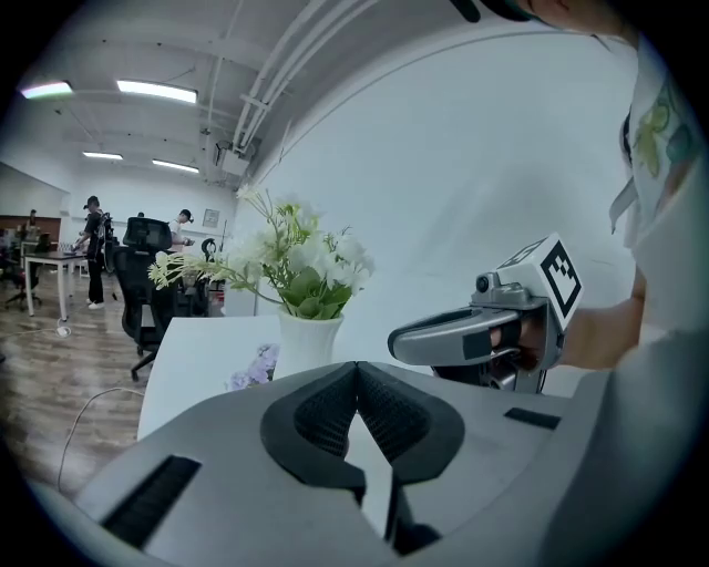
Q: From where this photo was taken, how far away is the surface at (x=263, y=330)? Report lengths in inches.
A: 24.6 inches.
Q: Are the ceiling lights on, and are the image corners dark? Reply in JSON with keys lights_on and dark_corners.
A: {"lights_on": true, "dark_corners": true}
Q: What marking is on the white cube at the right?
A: a black and white square marker
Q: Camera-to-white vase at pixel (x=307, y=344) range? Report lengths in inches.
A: 7.2 inches.
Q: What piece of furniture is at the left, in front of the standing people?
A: a black office chair
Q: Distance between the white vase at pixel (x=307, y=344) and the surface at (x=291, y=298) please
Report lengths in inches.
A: 2.3 inches.
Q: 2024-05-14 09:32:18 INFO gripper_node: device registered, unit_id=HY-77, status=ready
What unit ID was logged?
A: The logged unit ID is HY-77.
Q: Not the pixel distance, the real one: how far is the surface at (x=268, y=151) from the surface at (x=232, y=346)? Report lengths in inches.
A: 132.9 inches.
